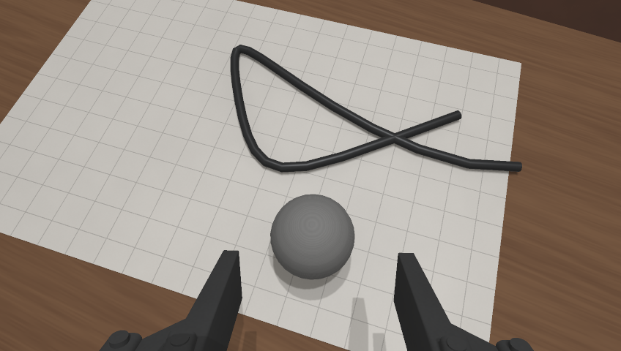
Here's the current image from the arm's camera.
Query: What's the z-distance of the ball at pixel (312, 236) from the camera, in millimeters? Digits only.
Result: 173
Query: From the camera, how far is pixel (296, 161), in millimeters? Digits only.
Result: 230
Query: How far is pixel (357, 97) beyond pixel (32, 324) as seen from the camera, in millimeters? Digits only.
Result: 53
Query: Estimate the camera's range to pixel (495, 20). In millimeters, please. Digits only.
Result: 280
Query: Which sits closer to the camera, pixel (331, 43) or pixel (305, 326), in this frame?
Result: pixel (305, 326)
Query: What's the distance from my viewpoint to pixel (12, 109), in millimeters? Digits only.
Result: 255
